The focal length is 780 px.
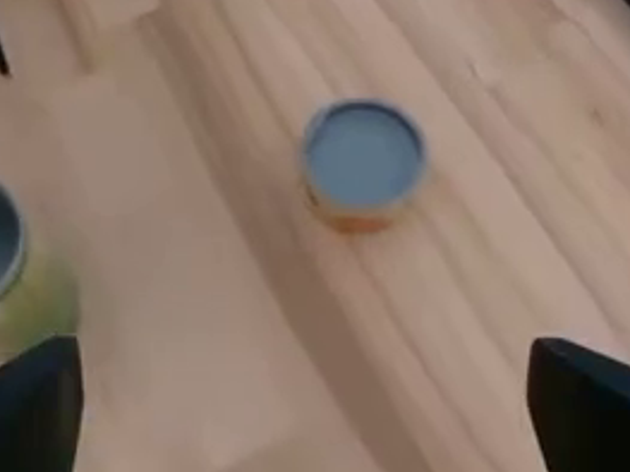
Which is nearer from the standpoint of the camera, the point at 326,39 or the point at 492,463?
the point at 492,463

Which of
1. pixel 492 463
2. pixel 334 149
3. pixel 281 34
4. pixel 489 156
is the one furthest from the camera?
pixel 281 34

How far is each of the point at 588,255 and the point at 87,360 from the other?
0.27m

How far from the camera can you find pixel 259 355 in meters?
0.39

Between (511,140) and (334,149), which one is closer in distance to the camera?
(334,149)

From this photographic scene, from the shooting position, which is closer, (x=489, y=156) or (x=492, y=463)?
(x=492, y=463)

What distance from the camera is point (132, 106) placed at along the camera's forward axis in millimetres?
451

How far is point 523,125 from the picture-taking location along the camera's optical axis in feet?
1.49

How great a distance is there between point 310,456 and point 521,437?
10.1 cm

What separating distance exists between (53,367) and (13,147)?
1.244 feet

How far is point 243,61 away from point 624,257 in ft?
0.79

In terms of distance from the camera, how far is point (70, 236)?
415 millimetres

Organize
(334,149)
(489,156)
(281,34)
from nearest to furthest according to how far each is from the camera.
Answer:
(334,149)
(489,156)
(281,34)

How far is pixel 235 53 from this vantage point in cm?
46.9

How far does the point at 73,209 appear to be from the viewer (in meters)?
0.42

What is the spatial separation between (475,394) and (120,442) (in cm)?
17.5

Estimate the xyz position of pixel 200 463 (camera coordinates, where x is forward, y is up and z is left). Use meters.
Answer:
(0.369, -0.109, 0.056)

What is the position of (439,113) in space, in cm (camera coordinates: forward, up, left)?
(45.6, 7.0, -7.0)

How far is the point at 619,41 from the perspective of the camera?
48.2cm

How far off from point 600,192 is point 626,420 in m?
0.37

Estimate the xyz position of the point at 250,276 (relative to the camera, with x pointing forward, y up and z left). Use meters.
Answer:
(0.410, -0.021, 0.035)

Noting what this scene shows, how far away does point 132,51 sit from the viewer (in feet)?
1.53

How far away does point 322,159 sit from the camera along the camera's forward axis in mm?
408
